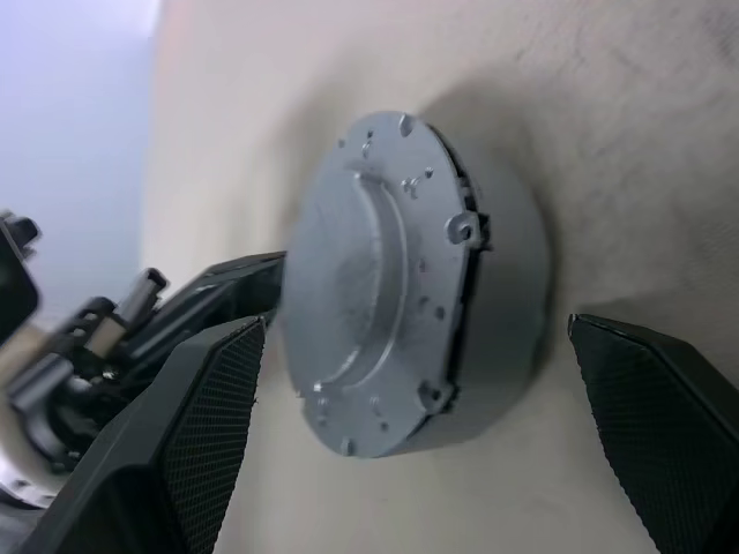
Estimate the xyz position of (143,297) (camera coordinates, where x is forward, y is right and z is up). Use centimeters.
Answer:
(17.5, -8.5, -0.7)

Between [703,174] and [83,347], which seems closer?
[703,174]

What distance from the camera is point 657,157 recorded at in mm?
95

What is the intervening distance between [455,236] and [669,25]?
2.58 inches

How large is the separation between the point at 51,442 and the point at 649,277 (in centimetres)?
18.9

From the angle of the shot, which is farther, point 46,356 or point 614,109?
point 46,356

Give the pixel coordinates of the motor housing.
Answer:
(502,289)

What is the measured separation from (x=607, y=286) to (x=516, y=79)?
6.5 cm

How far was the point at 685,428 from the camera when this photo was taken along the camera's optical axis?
66 millimetres

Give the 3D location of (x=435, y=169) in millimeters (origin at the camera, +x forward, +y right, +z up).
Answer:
(99, 15, 24)

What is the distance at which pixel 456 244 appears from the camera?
90 mm

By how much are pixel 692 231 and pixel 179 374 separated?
0.097m

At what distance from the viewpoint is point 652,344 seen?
0.244 feet

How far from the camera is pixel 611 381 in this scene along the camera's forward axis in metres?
0.083

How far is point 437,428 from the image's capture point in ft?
0.328

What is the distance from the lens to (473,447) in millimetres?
125

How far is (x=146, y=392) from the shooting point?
0.067 meters

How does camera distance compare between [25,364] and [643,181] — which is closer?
[643,181]
